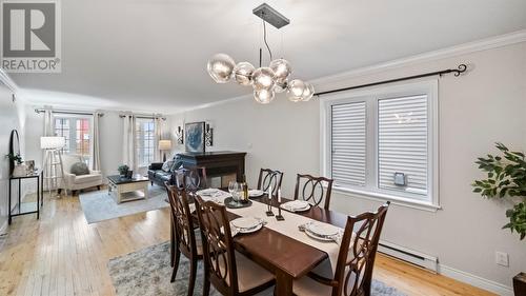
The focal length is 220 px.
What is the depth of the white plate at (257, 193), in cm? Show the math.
Endpoints: (248, 192), (264, 192)
Actual span ≈ 19.6 cm
Span in the image = 264 - 248 = 16 px
Distance from the camera = focal length × actual span / span in the image = 220 × 19.6 / 16 = 269.5 cm
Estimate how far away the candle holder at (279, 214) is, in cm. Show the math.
Endpoints: (277, 206), (282, 220)
Actual span ≈ 13.3 cm
Span in the image = √((282 - 277)² + (220 - 206)²) = 15 px
Distance from the camera = focal length × actual span / span in the image = 220 × 13.3 / 15 = 195.1 cm
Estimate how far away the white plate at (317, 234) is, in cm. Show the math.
Endpoints: (302, 229), (336, 235)
Actual span ≈ 24.1 cm
Span in the image = √((336 - 302)² + (235 - 229)²) = 35 px
Distance from the camera = focal length × actual span / span in the image = 220 × 24.1 / 35 = 151.5 cm
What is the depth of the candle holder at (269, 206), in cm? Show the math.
Endpoints: (268, 193), (270, 216)
Actual span ≈ 21.9 cm
Span in the image = √((270 - 268)² + (216 - 193)²) = 23 px
Distance from the camera = focal length × actual span / span in the image = 220 × 21.9 / 23 = 209.5 cm
